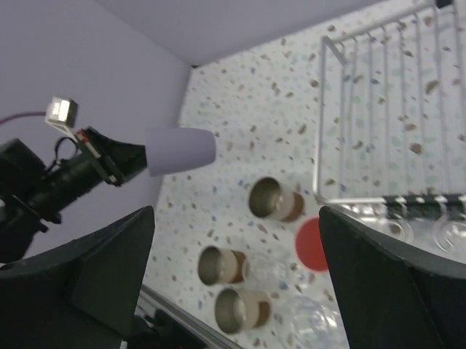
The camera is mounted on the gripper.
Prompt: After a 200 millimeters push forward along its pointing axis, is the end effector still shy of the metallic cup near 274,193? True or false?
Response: True

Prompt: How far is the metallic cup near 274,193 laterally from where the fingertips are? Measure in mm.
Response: Right by 68 millimeters

